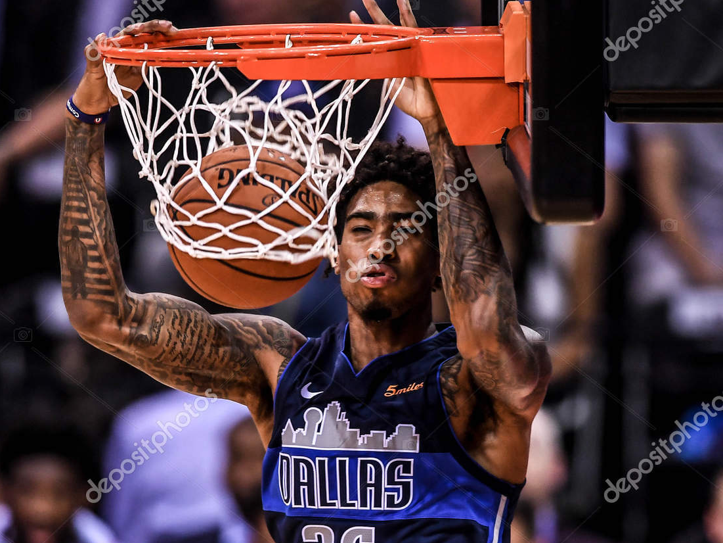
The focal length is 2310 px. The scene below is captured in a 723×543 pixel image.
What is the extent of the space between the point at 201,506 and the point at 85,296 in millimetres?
3059

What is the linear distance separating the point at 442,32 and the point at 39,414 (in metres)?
3.95

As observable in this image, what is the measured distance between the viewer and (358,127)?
7.33 metres

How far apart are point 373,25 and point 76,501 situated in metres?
3.65

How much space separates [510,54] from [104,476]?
4.14 meters

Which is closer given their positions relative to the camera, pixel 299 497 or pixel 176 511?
pixel 299 497

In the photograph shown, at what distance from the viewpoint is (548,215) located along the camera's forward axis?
13.2 ft

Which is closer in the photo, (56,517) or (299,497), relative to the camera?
(299,497)

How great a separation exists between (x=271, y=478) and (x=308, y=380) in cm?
27

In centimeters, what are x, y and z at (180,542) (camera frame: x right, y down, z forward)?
(-64, 96, 821)

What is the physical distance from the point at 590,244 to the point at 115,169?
1.84 m

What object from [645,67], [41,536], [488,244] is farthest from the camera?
[41,536]

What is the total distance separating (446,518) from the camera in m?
5.08

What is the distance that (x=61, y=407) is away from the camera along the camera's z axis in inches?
333

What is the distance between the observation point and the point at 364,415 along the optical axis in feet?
17.4

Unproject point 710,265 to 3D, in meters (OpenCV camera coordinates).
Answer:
(1.32, -0.02, 8.79)

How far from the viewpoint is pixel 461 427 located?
5.19 m

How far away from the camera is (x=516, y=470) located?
202 inches

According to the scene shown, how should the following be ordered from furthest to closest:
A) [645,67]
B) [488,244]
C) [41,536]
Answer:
1. [41,536]
2. [488,244]
3. [645,67]

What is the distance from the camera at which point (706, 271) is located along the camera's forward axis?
8.77 meters

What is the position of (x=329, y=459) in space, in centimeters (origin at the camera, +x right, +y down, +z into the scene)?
(-7, 42, 520)

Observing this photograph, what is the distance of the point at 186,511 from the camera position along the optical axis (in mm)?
8281

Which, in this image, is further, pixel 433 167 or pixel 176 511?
pixel 176 511
